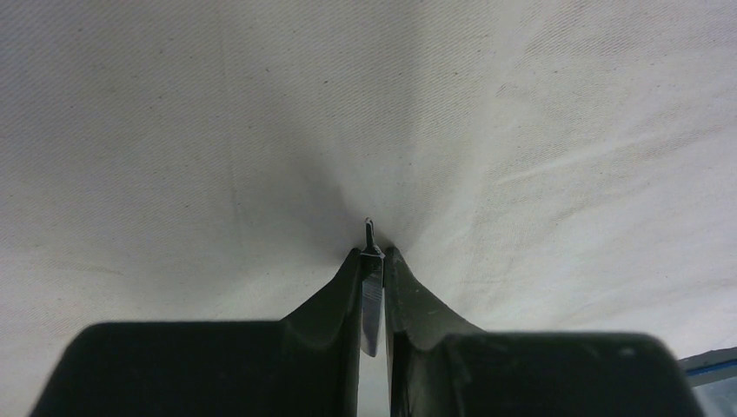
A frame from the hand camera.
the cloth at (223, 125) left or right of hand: left
